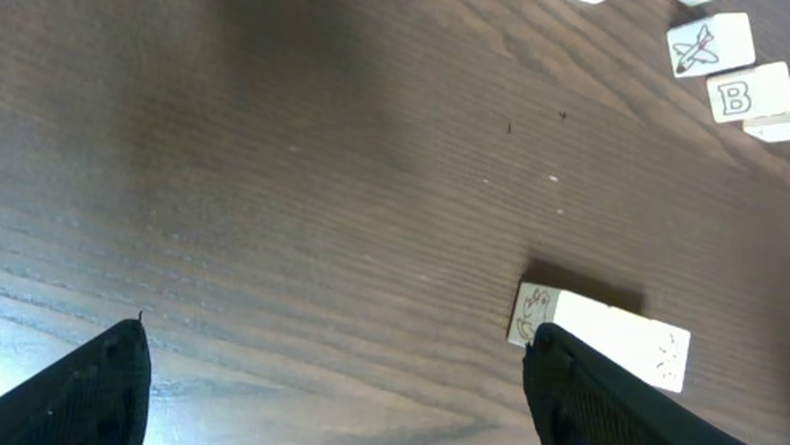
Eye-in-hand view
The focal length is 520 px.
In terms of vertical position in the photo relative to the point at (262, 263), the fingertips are further down.
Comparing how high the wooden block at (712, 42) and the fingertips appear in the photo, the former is higher.
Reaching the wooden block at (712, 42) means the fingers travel 21.5 centimeters to the right, 0.5 centimeters up and 22.8 centimeters forward.
